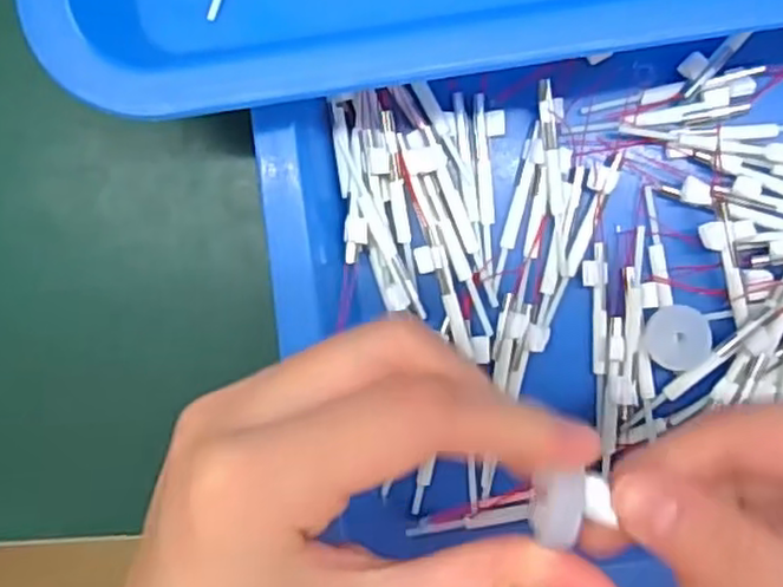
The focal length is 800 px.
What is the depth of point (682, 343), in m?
0.264
